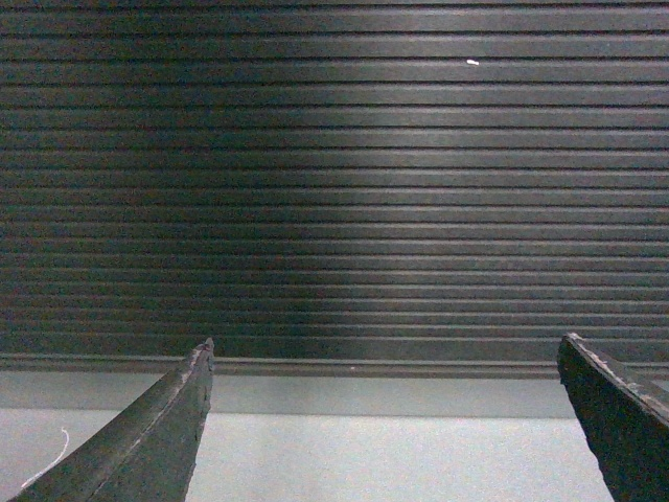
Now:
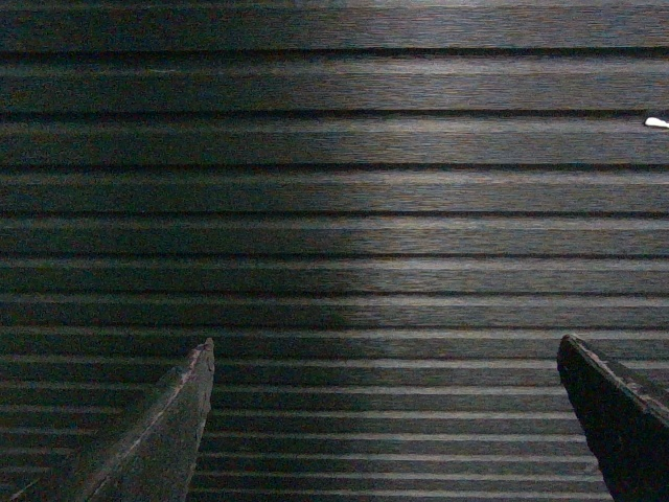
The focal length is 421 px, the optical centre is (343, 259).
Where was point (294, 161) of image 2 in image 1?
[310, 103]
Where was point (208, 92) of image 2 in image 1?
[269, 69]
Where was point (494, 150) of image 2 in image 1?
[407, 95]
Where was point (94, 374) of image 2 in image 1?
[195, 234]
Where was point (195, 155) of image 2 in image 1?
[262, 100]
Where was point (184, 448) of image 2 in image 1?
on the gripper
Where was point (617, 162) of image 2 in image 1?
[467, 100]
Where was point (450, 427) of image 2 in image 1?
[400, 267]
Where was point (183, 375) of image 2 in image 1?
on the gripper
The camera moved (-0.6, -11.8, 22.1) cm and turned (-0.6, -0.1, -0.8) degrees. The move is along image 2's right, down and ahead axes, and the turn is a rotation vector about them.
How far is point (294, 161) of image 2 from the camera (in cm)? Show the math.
Match in image 1: (310, 103)
Lens distortion: small
Corrected for the turn = (310, 103) rotated by (0.6, 0.1, 0.8) degrees = (313, 98)
Parallax in y = 98 - 161 = -63 px
Pixels from centre = 98 - 259 = -161 px
Depth = (focal length * move down - pixels from centre * move ahead) / parallax = (421 * (-11.8) - (-161) * 22.1) / (-63) = (-4967.8 - (-3558.1)) / (-63) = -1409.7 / (-63) = 22.4 cm
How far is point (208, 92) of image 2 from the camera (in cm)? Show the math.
Match in image 1: (269, 69)
Lens distortion: small
Corrected for the turn = (269, 69) rotated by (0.6, 0.1, 0.8) degrees = (272, 63)
Parallax in x = 272 - 208 = 64 px
Pixels from centre = 272 - 343 = -71 px
Depth = (focal length * move right - pixels from centre * move ahead) / parallax = (421 * (-0.6) - (-71) * 22.1) / 64 = (-252.6 - (-1569.1)) / 64 = 1316.5 / 64 = 20.6 cm
